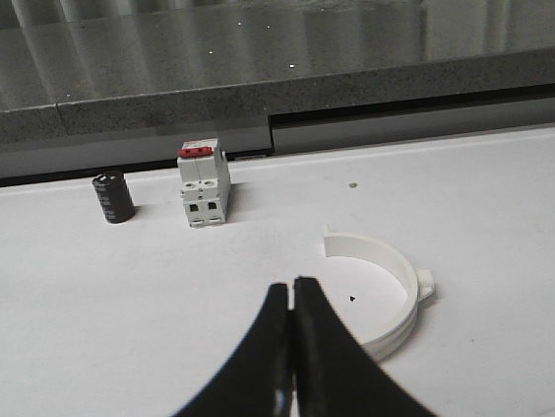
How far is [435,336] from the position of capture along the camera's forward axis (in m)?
0.328

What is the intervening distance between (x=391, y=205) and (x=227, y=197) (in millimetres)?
168

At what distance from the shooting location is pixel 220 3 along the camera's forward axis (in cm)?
107.9

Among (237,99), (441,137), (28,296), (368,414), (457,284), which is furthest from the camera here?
(441,137)

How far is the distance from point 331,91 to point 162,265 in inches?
10.26

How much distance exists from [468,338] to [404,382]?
0.186 ft

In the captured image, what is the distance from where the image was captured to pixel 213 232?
468 mm

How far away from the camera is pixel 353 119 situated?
56.8cm

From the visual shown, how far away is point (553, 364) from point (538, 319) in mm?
37

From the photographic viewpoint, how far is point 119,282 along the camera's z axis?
424 mm

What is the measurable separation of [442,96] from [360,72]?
0.098m

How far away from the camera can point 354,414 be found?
6.5 centimetres

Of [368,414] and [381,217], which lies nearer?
[368,414]

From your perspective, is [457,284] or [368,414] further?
[457,284]

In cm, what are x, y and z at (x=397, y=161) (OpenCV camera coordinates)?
(13.4, -5.3, 53.8)

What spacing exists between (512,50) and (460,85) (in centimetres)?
6.3

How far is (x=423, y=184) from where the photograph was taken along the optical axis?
49.0cm

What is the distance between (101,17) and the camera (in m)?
1.095

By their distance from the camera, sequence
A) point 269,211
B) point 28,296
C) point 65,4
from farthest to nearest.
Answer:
1. point 65,4
2. point 269,211
3. point 28,296

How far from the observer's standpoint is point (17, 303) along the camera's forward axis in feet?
1.377

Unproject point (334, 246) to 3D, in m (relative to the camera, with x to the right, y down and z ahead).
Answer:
(0.048, 0.032, 0.408)

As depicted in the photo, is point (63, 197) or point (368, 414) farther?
point (63, 197)

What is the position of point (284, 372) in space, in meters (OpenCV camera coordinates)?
(0.001, 0.025, 0.077)
